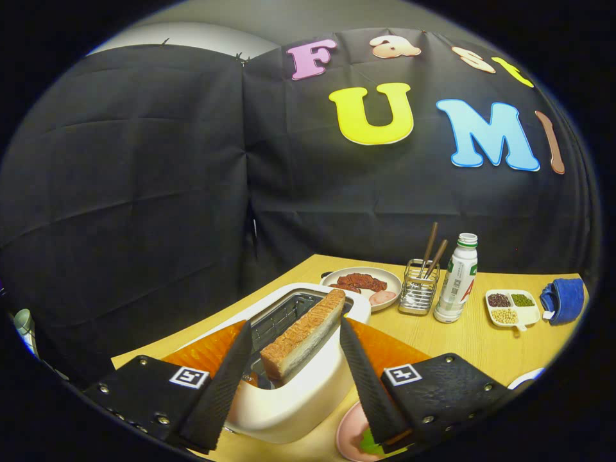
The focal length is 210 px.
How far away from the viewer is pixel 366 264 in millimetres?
698

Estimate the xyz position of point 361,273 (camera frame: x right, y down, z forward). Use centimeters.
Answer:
(15.8, 14.2, 59.2)

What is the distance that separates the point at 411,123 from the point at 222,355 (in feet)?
2.715

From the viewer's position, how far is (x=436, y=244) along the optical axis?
61.3 centimetres

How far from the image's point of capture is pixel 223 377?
67 millimetres

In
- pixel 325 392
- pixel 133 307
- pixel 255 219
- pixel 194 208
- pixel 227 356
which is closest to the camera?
pixel 227 356

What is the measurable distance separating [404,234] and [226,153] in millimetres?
838

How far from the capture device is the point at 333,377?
122 mm

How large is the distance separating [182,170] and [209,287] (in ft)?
1.850

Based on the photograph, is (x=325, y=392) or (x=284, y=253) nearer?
(x=325, y=392)

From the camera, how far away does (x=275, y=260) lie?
0.989m

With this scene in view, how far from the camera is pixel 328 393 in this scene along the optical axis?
0.125 m

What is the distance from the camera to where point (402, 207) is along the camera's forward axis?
0.662m

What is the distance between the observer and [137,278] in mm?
524

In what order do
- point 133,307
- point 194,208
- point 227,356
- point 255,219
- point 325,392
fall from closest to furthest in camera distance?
point 227,356
point 325,392
point 133,307
point 194,208
point 255,219

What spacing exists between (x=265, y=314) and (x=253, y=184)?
0.889 meters

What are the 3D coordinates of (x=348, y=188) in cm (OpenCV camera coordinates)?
(14.9, -18.1, 75.4)

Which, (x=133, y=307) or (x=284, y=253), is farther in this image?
(x=284, y=253)

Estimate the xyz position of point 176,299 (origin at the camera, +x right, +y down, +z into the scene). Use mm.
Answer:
(-506, 298, 653)

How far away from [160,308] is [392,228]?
35.89 inches

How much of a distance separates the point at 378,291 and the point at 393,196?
37.8cm

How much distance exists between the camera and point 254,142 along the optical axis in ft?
3.088
